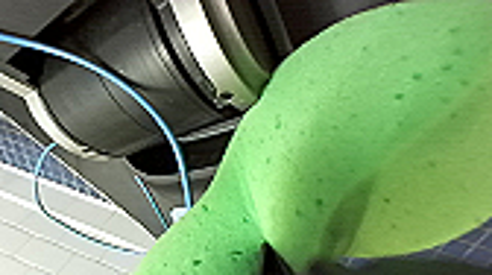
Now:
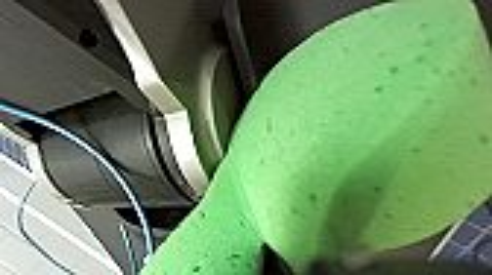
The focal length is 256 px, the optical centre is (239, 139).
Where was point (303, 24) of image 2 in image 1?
out of view
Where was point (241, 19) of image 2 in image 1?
out of view
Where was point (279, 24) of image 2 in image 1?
out of view
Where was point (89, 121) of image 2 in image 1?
[87, 40]
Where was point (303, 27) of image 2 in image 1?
out of view
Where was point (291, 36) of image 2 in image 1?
out of view
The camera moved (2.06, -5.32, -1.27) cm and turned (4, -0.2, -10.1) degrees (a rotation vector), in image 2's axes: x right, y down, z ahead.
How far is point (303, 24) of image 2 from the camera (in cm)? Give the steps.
Same point in image 1: out of view, so can't triangulate
Depth by eye ≈ 18.7 cm
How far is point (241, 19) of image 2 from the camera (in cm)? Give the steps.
Same point in image 1: out of view, so can't triangulate
Depth by eye ≈ 16.8 cm
